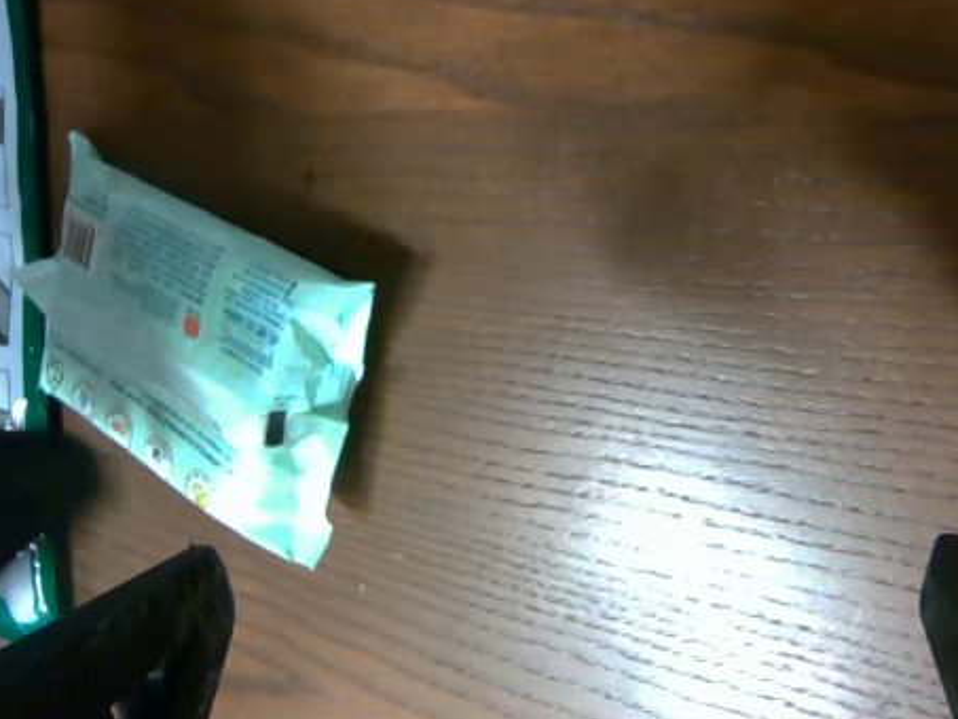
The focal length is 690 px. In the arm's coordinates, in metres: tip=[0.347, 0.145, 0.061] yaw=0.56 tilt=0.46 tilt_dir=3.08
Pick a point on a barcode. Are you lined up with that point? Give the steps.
Barcode: pixel (79, 231)
Where the gripper would land: (680, 456)
Offset right in the image ≈ -0.182 m
Offset up in the image ≈ 0.052 m
Image right, in the arm's axes = (cos(yaw), sin(yaw)) = (cos(0.56), sin(0.56)) = (0.847, 0.531)
Image up, in the arm's axes = (-sin(yaw), cos(yaw)) = (-0.531, 0.847)
Move = offset right × image right + offset up × image up = -0.182 × (0.847, 0.531) + 0.052 × (-0.531, 0.847) = (-0.182, -0.053) m
Target = tip + move = (0.347, 0.145) + (-0.182, -0.053) = (0.165, 0.092) m
Distance to move = √((-0.182)² + (-0.053)²) = 0.190 m
Lined up (within 0.02 m)? 0.190 ≥ 0.02, so no
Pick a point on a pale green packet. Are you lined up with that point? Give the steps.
Pale green packet: pixel (206, 330)
Where the gripper would land: (680, 456)
Offset right in the image ≈ -0.122 m
Offset up in the image ≈ 0.026 m
Image right, in the arm's axes = (cos(yaw), sin(yaw)) = (cos(0.56), sin(0.56)) = (0.847, 0.531)
Image up, in the arm's axes = (-sin(yaw), cos(yaw)) = (-0.531, 0.847)
Move = offset right × image right + offset up × image up = -0.122 × (0.847, 0.531) + 0.026 × (-0.531, 0.847) = (-0.117, -0.043) m
Target = tip + move = (0.347, 0.145) + (-0.117, -0.043) = (0.230, 0.102) m
Distance to move = √((-0.117)² + (-0.043)²) = 0.125 m
Lined up (within 0.02 m)? 0.125 ≥ 0.02, so no
